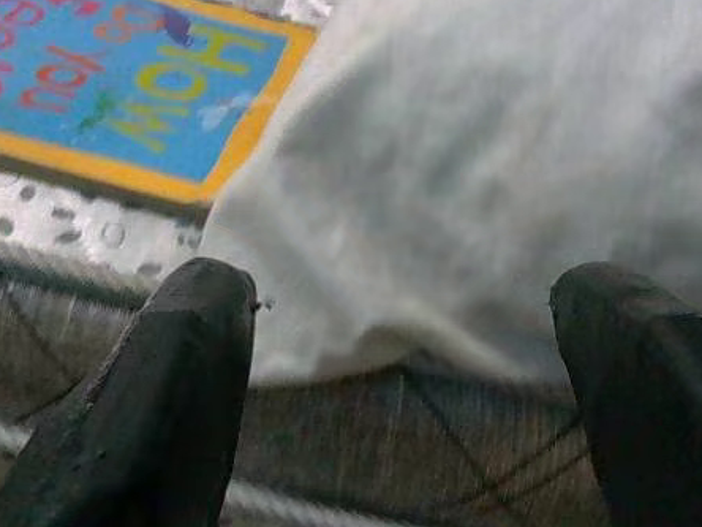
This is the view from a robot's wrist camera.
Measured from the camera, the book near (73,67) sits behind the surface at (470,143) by thirteen centimetres.
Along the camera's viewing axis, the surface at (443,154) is seventeen centimetres out.
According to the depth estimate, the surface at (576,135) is sixteen centimetres from the camera.
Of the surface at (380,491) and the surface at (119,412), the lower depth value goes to the surface at (119,412).
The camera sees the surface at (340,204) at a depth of eighteen centimetres.
